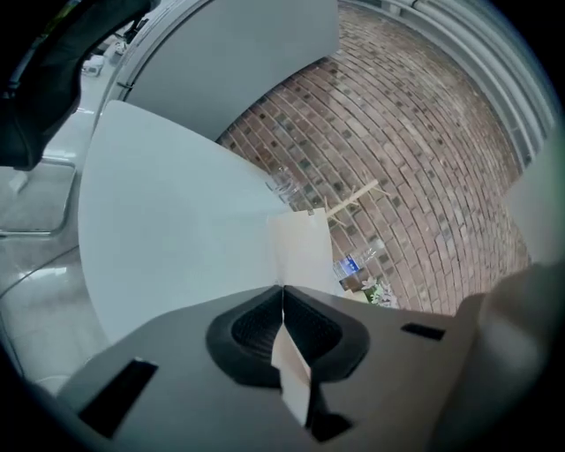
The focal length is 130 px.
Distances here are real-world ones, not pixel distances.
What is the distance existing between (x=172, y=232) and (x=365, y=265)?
0.67 meters

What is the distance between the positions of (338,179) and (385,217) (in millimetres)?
261

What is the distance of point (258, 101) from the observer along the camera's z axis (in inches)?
23.31

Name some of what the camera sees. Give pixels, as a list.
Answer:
- folder (300, 252)

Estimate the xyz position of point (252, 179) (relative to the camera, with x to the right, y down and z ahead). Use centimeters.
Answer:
(-9.3, -13.9, 41.1)

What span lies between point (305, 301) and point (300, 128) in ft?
2.26

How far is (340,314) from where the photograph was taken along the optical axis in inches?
2.51

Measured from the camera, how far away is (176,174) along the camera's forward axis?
16.6 cm

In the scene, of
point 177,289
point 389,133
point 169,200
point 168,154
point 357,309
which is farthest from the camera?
point 389,133

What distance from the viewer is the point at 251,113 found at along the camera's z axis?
2.009 ft

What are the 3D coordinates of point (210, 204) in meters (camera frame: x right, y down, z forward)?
(-0.117, -0.030, 0.204)

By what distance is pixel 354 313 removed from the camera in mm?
63

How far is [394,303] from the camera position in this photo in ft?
1.36

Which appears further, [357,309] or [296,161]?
[296,161]

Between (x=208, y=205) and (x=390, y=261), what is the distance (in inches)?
27.80

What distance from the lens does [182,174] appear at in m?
0.18

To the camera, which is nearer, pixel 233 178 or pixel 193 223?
pixel 193 223

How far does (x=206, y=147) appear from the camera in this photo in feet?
0.88
